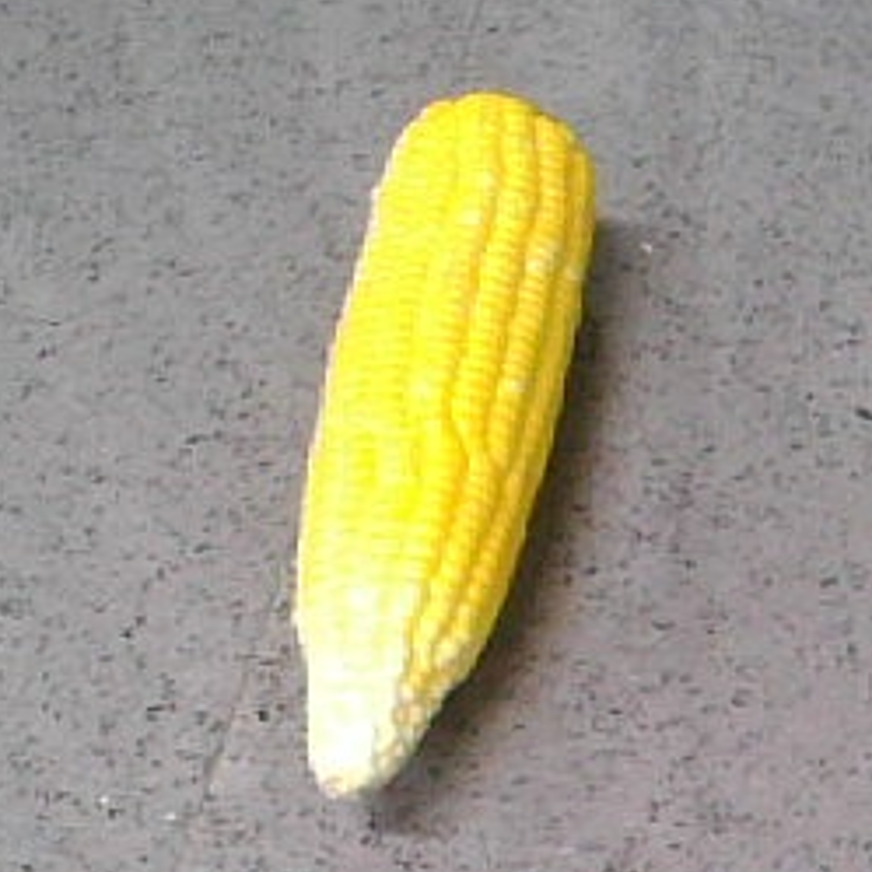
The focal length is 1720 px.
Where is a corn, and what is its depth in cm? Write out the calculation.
Position in the image: (446, 369)
Opposite edges: (318, 422), (541, 471)
Apparent span = √((541 - 318)² + (471 - 422)²) = 228 px
Actual span ≈ 4.5 cm
Depth = focal length · actual span / apparent span = 1720 · 4.5 / 228 = 33.9 cm
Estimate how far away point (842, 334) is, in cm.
41.7
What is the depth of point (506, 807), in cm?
33.5
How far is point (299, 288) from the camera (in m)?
0.430
